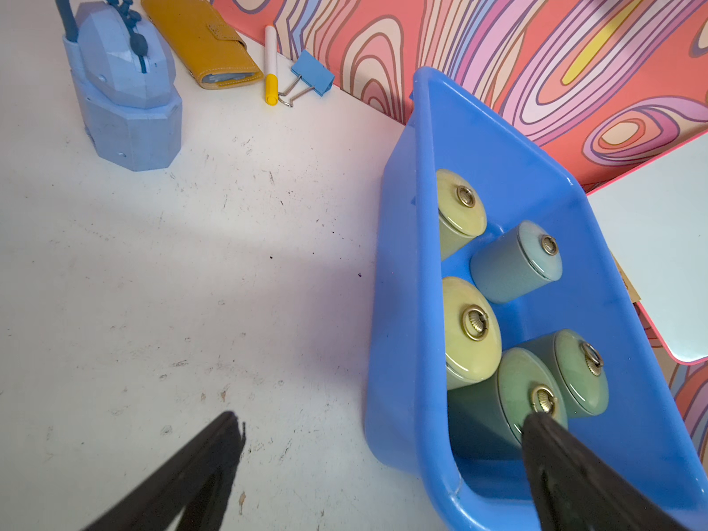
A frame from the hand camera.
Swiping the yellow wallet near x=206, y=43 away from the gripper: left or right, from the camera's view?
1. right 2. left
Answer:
2
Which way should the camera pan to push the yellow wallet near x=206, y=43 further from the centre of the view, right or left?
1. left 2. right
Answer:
2
